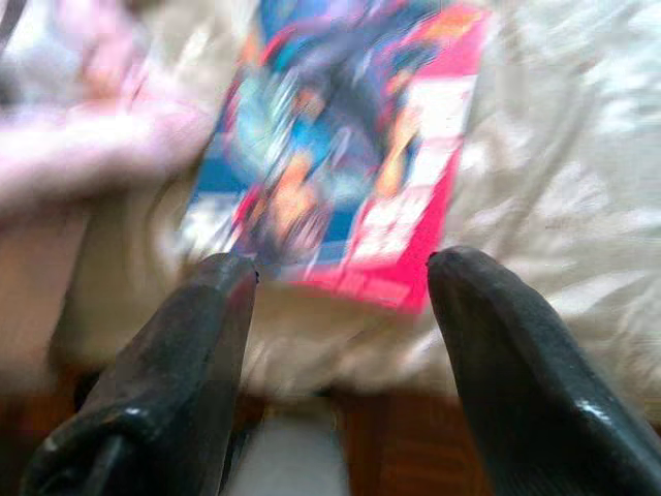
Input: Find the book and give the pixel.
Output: (341, 144)
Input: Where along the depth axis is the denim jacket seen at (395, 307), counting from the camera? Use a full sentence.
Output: I don't see the denim jacket anywhere in the frame.
